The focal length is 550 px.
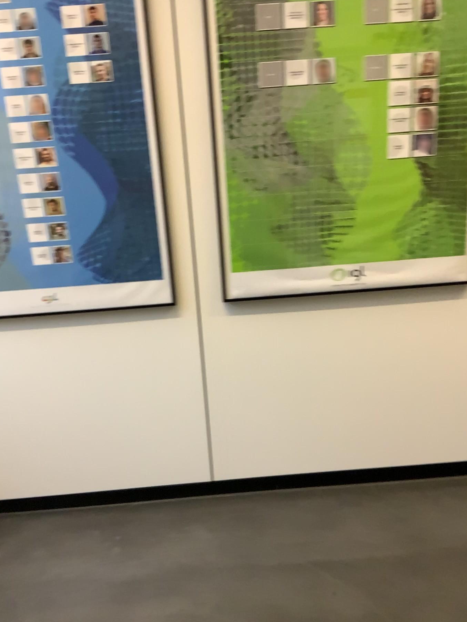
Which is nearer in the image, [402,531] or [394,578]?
[394,578]

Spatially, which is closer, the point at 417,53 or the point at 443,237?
the point at 417,53

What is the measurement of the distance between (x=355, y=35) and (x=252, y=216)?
0.66 metres

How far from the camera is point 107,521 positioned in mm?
2163

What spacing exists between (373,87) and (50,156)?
3.56 ft

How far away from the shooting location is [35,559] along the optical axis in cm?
199

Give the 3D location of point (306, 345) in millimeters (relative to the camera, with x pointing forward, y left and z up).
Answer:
(2095, -276, -131)

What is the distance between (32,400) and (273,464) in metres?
0.98

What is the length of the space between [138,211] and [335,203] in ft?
2.22

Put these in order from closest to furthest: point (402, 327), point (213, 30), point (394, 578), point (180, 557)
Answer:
1. point (213, 30)
2. point (394, 578)
3. point (180, 557)
4. point (402, 327)

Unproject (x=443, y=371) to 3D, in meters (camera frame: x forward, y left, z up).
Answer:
(2.16, -0.82, -0.23)

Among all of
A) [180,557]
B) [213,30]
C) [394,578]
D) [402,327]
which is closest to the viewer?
[213,30]

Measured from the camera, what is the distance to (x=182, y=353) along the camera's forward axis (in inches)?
82.0

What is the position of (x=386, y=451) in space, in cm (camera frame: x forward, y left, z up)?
(226, -62, -57)

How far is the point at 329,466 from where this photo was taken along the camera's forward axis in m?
2.28

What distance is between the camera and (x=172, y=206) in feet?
6.22

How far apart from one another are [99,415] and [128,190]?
2.88 ft

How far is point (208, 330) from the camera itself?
6.75 ft

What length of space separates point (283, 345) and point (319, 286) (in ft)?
0.88

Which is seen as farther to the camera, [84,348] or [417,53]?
[84,348]

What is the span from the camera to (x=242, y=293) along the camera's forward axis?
2003mm

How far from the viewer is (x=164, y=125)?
1806mm

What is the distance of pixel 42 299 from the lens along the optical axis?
1969 millimetres
